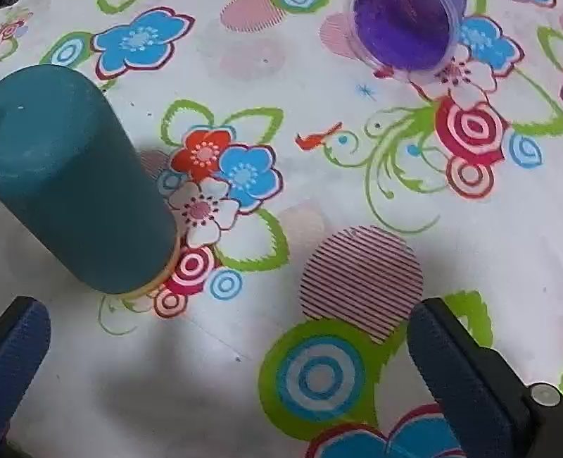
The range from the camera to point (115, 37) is 316 mm.
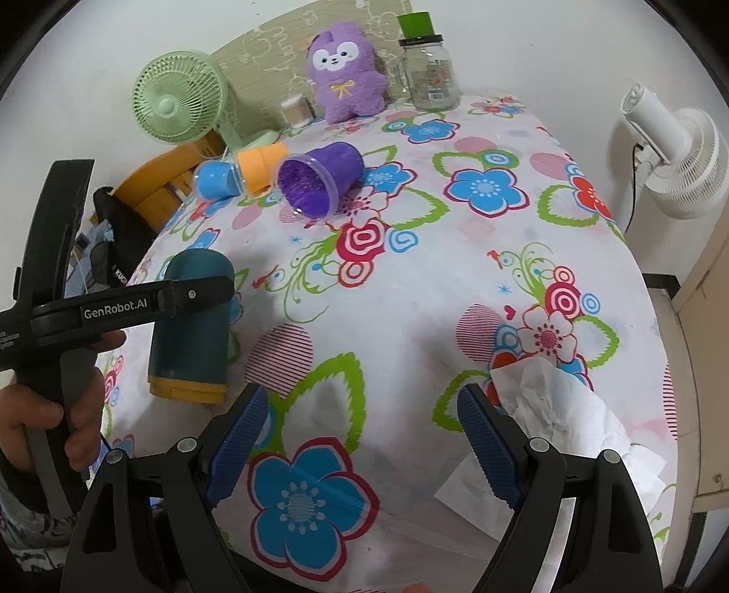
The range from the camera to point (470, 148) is 277 mm.
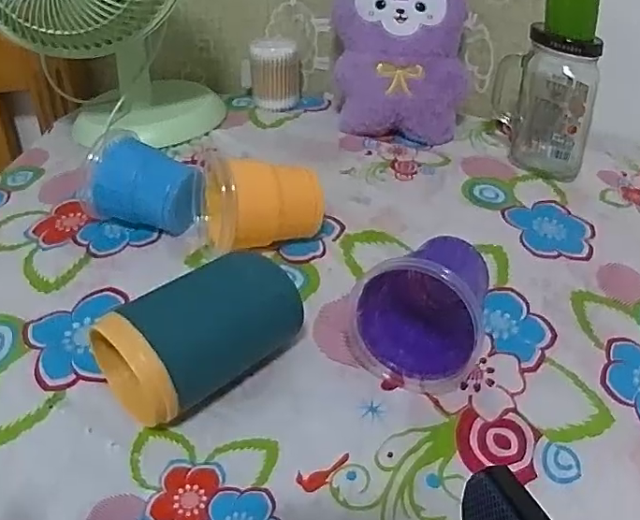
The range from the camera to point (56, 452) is 273 mm.
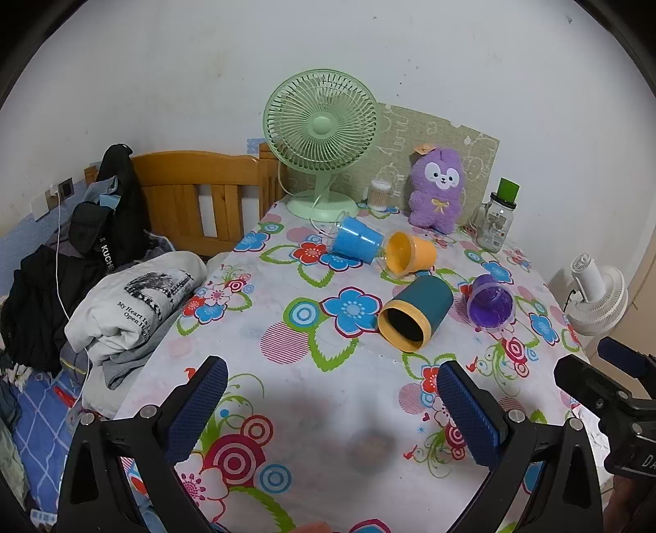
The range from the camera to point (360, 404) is 232 mm.
